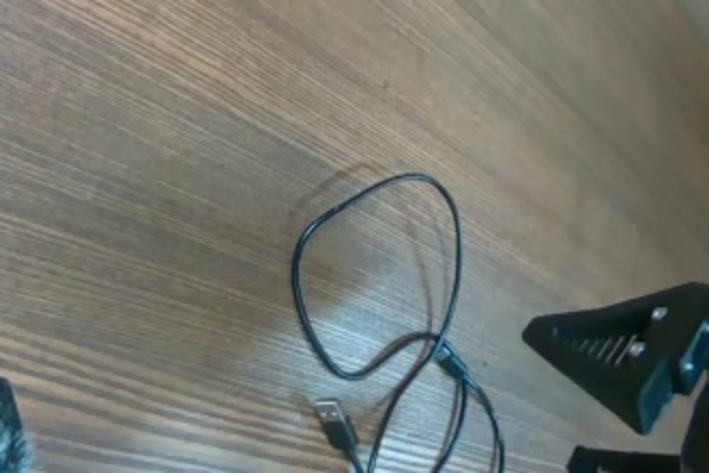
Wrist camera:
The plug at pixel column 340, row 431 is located twenty-seven centimetres from the end effector's fingertips.
